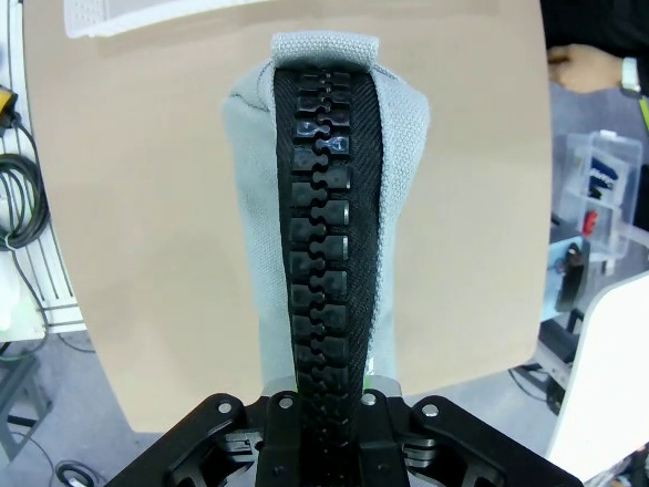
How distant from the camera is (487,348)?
1.693 feet

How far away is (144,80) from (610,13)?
22.19 inches

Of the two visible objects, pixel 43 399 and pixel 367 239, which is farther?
pixel 43 399

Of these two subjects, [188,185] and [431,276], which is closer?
[188,185]

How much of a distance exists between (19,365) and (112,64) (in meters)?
1.489

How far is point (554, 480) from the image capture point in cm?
6.9

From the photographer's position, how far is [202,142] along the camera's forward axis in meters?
0.383

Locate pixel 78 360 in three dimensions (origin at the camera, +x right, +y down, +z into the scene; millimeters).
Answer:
(-988, 467, 1357)

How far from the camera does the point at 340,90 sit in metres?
0.086

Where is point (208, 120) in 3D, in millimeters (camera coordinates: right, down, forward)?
(-115, -123, 377)

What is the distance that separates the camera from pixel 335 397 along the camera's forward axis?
0.091m

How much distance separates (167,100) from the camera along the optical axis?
365mm

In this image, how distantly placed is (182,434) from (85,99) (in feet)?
1.277

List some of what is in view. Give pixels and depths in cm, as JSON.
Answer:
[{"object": "pouch", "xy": [325, 225], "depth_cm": 8.4}]

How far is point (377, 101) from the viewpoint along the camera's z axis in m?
0.089

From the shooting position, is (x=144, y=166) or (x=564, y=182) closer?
(x=144, y=166)

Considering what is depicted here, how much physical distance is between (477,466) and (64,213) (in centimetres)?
45.2

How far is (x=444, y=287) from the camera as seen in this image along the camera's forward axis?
47.4cm
